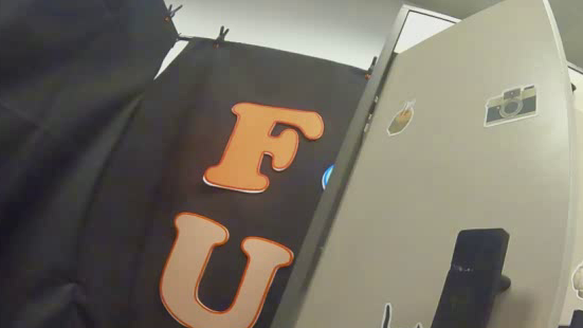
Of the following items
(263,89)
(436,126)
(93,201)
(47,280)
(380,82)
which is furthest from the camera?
(263,89)

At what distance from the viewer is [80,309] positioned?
27.18 inches

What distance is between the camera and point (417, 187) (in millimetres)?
281

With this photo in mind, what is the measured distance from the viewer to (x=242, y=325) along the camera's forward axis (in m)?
0.737

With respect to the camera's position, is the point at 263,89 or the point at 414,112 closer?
the point at 414,112

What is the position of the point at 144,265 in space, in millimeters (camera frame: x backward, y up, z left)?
(-814, -290, 404)

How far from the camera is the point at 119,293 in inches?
29.96

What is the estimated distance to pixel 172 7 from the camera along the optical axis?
4.003ft

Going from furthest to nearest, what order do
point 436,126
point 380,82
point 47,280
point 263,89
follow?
point 263,89 > point 47,280 > point 380,82 > point 436,126

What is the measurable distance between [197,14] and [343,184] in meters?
1.451

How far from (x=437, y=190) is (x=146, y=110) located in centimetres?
99.8

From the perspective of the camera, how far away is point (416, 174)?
29.3 centimetres

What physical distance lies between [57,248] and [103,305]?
21.2 centimetres

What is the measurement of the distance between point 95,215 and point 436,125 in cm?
86.6

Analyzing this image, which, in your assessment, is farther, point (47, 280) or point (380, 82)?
point (47, 280)

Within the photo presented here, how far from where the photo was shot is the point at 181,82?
3.731 ft

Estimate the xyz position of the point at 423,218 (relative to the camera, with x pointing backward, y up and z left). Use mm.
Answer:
(-254, -48, -106)

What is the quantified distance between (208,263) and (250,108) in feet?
1.794

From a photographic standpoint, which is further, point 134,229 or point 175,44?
point 175,44

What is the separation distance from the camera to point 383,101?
435mm

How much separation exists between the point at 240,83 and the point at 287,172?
0.431 metres

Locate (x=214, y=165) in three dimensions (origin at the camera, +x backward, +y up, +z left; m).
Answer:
(-0.950, -0.001, 0.220)

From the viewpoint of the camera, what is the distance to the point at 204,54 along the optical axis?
123.5 cm
